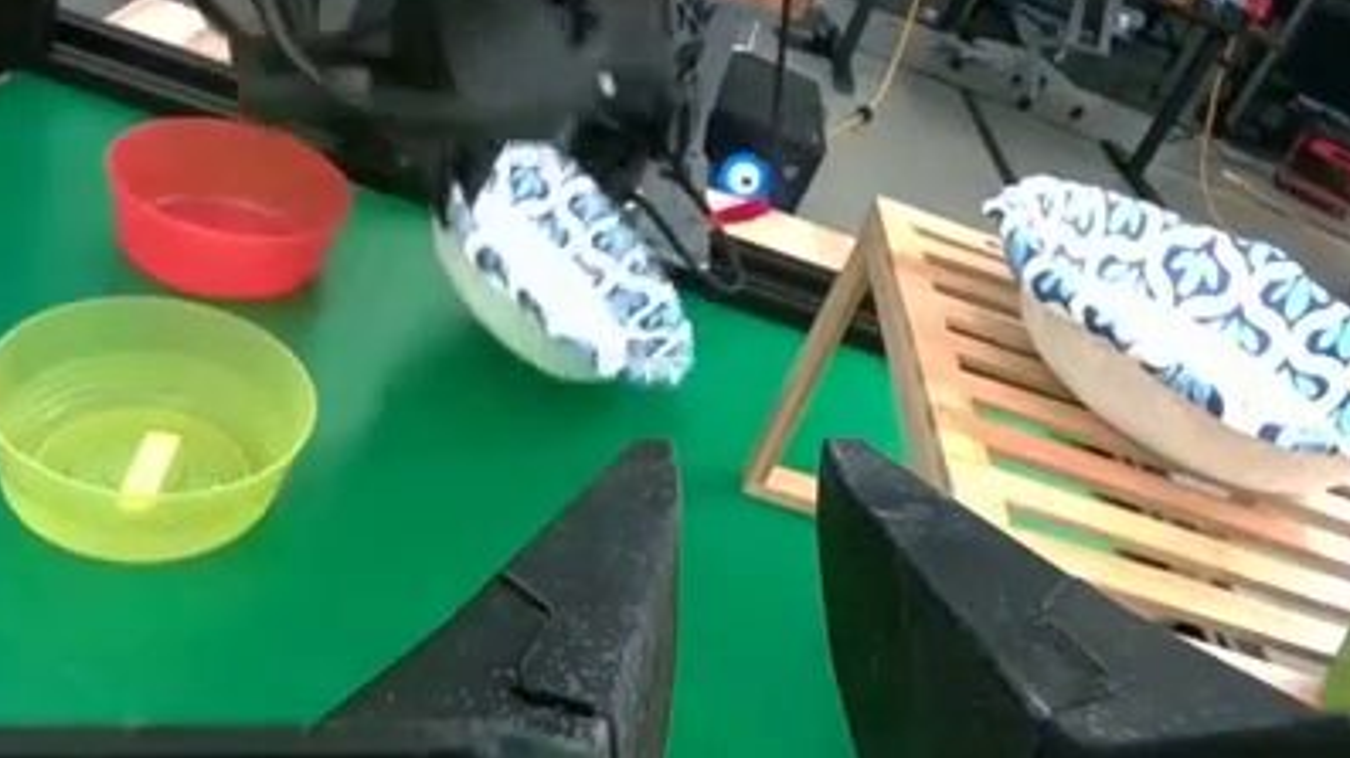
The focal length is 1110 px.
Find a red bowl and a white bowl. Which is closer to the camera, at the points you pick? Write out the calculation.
Red bowl: at (232, 198), depth ≈ 63.3 cm
White bowl: at (1154, 270), depth ≈ 42.6 cm
Comparison: 42.6 < 63.3
Closer: white bowl
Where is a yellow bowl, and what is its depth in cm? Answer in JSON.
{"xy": [147, 402], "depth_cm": 48.0}
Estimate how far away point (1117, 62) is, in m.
3.55
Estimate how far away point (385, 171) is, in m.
0.73
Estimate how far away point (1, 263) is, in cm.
54.7
